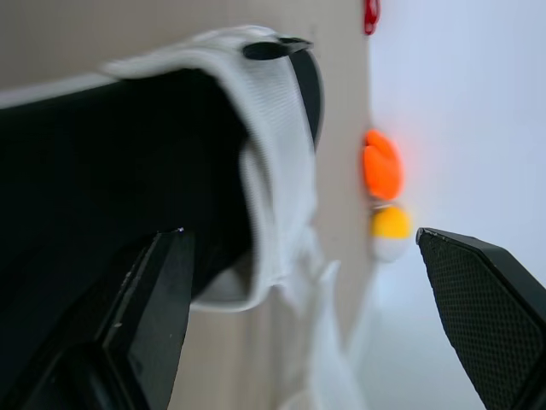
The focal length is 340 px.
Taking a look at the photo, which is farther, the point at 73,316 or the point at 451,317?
the point at 451,317

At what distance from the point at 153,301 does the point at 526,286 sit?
0.073 metres

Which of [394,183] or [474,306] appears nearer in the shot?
[474,306]

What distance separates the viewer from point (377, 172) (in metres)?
0.462

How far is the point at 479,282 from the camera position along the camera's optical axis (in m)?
0.072

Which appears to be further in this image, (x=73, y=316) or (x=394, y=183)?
(x=394, y=183)

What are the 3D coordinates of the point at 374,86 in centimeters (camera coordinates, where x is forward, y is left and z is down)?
(51.0, -15.6, -18.6)

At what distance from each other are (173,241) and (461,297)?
70mm

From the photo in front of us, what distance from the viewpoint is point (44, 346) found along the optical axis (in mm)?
56

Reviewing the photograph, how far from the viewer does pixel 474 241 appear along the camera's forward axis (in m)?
0.084

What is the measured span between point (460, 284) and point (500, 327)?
1.5 cm

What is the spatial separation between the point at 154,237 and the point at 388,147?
455 millimetres

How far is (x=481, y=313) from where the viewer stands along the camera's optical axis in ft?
0.235

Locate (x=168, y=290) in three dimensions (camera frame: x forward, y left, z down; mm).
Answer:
(74, 23, 18)

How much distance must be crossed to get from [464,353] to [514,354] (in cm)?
1.8

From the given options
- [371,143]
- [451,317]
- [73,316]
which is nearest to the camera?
[73,316]

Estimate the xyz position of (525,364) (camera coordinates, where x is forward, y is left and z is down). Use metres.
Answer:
(0.060, -0.046, 0.028)

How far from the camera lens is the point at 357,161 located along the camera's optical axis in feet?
1.405

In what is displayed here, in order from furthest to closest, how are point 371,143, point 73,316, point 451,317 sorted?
point 371,143 > point 451,317 > point 73,316

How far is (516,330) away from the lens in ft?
0.202

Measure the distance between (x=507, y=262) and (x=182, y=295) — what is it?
0.248ft

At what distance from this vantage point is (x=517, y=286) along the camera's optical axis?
6.4 centimetres

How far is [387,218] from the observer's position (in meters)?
0.516
